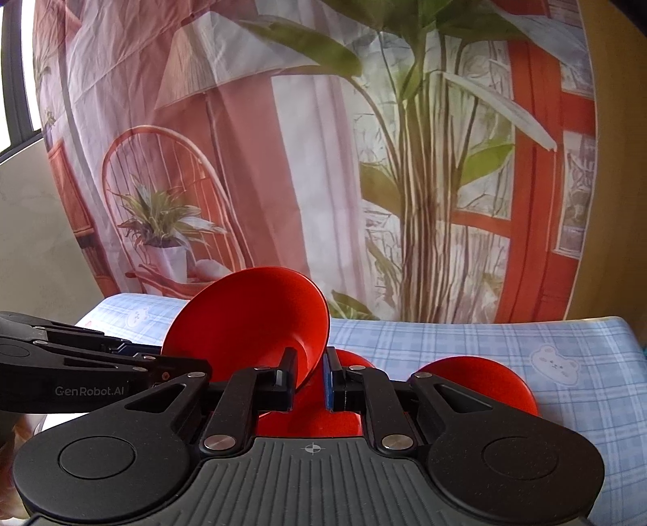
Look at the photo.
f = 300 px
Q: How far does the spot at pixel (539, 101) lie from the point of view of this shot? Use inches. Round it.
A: I'd say 8 in.
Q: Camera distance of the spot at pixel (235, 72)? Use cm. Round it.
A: Looks like 33 cm.
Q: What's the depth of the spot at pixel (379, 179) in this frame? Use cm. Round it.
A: Estimated at 36 cm.
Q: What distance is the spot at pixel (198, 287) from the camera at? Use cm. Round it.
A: It's 62 cm away.
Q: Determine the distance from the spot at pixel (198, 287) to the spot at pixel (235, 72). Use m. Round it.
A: I get 0.44 m.
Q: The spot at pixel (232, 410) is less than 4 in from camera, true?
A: yes
